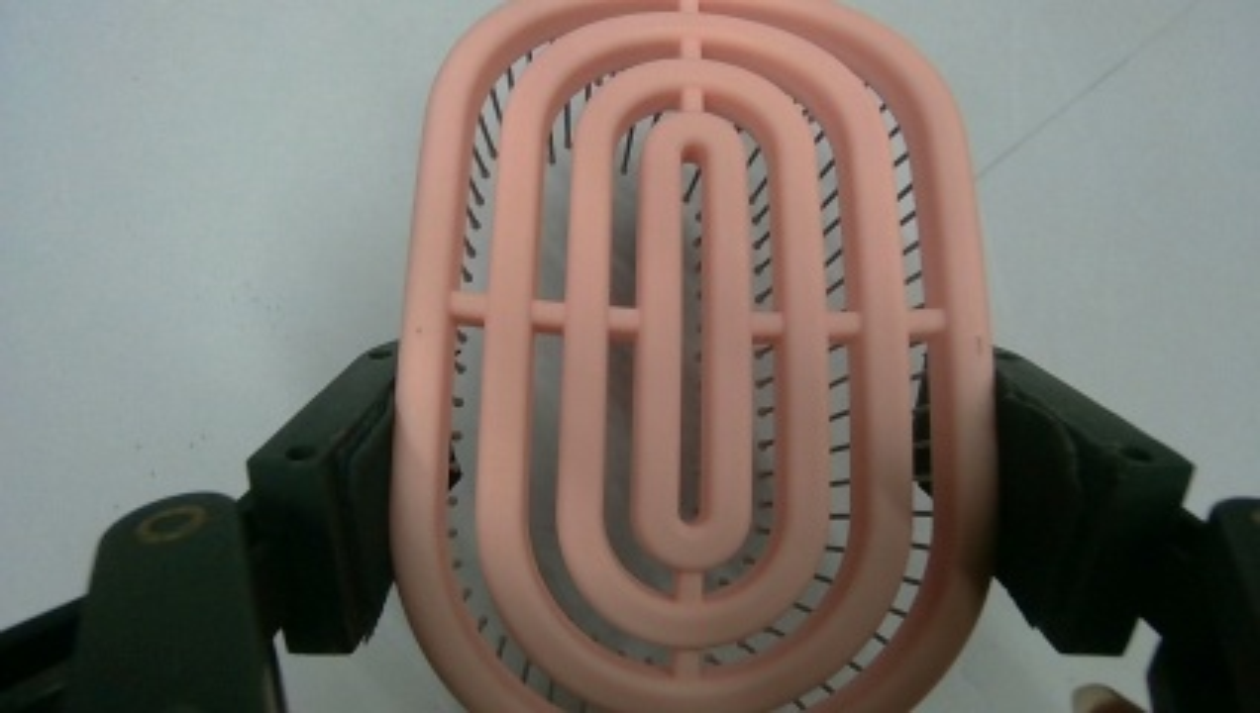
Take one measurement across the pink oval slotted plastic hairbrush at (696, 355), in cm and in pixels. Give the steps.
Actual span ≈ 6.9 cm
Endpoints: (402, 355), (991, 355)
Span in pixels = 991 - 402 = 589 px
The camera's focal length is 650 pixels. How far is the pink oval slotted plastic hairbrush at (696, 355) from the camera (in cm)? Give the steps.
Distance from the camera = focal length × actual span / span in pixels = 650 × 6.9 / 589 = 7.6 cm
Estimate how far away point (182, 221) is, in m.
0.13
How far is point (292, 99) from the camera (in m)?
0.14
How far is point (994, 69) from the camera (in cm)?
15.9
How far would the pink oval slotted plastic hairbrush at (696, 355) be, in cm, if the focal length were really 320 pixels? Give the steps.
Distance from the camera = focal length × actual span / span in pixels = 320 × 6.9 / 589 = 3.7 cm
